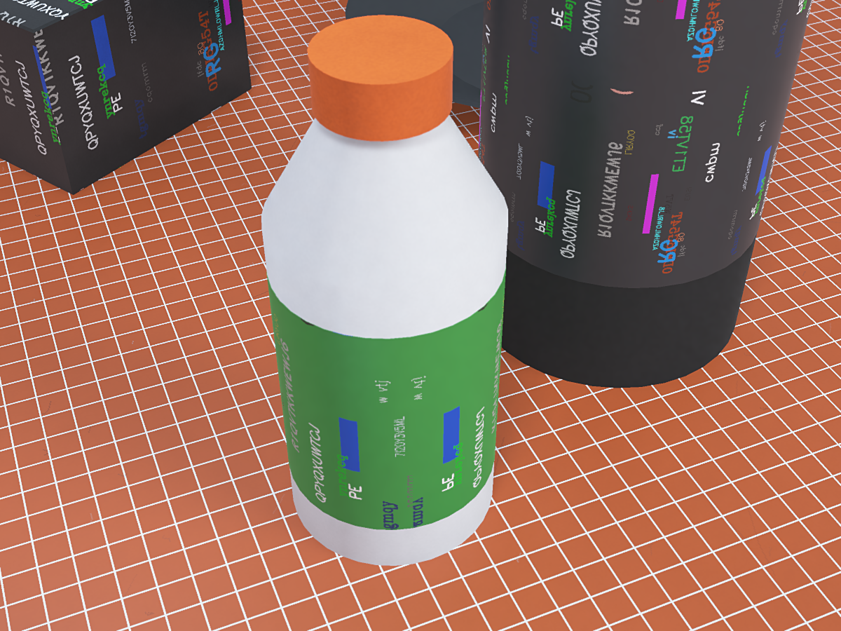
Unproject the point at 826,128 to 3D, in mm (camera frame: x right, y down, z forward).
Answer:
(166, -77, 466)

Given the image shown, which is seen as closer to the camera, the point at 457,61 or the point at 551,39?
the point at 551,39

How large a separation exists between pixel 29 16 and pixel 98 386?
0.137 m

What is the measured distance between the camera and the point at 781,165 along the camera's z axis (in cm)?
44.5

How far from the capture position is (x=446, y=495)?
0.947 ft

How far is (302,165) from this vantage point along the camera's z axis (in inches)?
9.64

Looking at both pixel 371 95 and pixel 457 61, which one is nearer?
pixel 371 95

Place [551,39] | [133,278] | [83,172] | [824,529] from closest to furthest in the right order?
[551,39], [824,529], [133,278], [83,172]

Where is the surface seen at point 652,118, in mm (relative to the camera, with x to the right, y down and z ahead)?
(59, -50, 289)

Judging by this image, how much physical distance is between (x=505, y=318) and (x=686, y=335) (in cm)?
5.5

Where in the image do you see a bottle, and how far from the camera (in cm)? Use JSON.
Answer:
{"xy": [387, 299], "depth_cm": 24.1}

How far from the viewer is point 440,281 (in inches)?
9.52

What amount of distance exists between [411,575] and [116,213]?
0.197 meters

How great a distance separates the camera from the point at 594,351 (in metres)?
0.343

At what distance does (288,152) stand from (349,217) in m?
0.224

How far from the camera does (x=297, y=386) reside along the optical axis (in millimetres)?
271

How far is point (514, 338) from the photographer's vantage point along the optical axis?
35.8 cm

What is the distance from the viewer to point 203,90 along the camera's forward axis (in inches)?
18.37
